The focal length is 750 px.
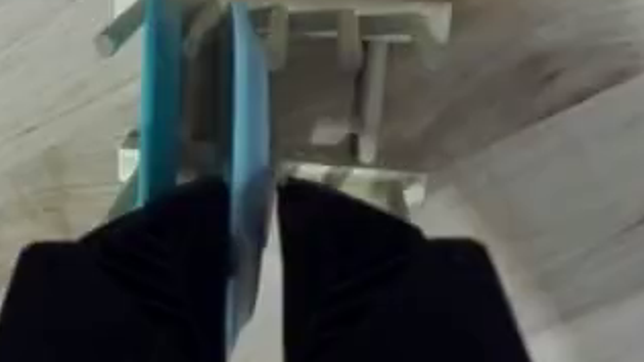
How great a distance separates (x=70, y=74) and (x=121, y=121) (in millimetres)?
29

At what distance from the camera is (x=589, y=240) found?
1.077 ft

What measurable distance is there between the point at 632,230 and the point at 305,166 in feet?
0.458

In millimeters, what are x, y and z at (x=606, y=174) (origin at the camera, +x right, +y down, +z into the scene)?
(114, -3, 316)

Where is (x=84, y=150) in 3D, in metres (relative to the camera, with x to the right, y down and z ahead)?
(-0.104, -0.013, 0.318)

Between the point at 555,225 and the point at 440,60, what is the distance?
3.46 inches

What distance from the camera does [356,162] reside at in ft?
0.999

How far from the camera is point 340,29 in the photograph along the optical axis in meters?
0.274

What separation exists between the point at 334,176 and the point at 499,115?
0.231ft

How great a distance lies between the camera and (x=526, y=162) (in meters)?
0.315

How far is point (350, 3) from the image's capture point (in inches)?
10.94

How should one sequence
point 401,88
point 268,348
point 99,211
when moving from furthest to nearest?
point 268,348 > point 99,211 > point 401,88

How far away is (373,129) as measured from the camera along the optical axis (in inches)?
11.89

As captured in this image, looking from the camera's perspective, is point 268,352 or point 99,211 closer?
point 99,211

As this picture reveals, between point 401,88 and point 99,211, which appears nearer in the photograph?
point 401,88

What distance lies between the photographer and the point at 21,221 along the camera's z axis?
0.333 metres

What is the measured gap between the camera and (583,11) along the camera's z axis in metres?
0.290

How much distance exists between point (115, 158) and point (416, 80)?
13.2 cm

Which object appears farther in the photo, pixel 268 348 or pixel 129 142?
pixel 268 348

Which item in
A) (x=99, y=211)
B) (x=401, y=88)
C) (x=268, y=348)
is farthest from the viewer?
(x=268, y=348)

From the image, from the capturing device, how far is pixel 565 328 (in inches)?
13.62

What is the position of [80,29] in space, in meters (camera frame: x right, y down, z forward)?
(-0.099, -0.062, 0.297)

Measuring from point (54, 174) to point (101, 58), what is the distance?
60mm
